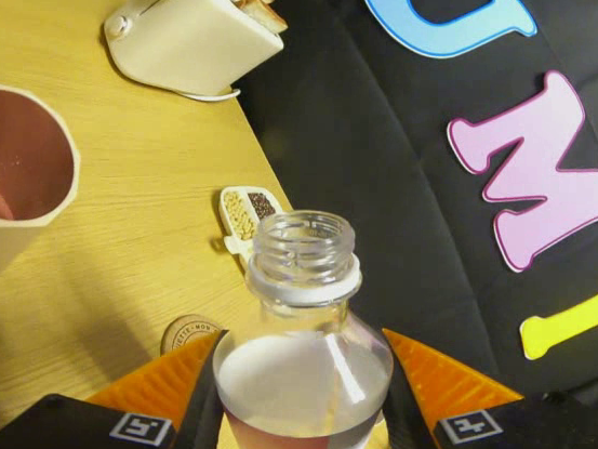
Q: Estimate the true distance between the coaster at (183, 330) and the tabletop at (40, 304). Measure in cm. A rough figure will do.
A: 12 centimeters
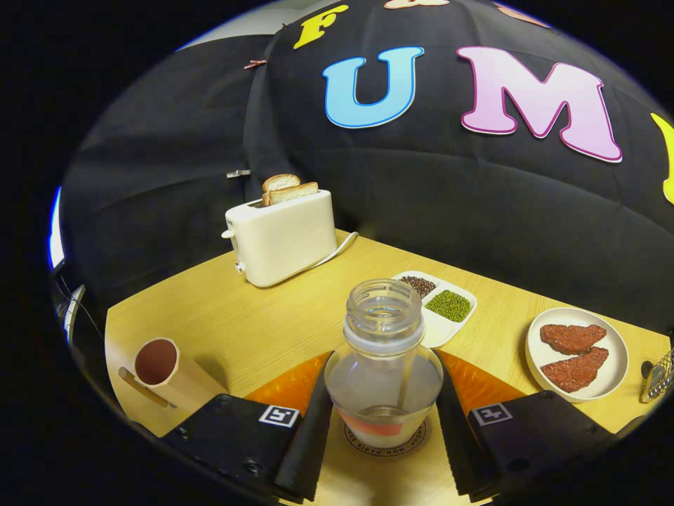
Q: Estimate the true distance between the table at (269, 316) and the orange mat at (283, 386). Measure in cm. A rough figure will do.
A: 27 centimeters
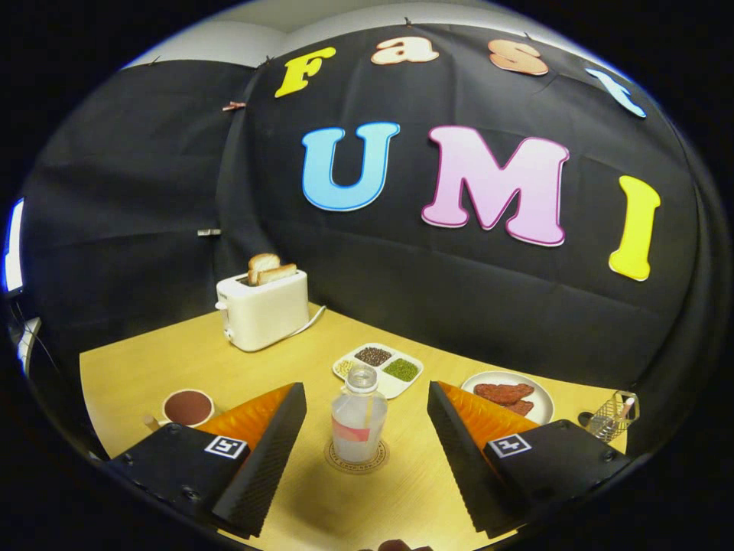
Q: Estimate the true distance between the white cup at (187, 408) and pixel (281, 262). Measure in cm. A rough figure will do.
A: 69 centimeters
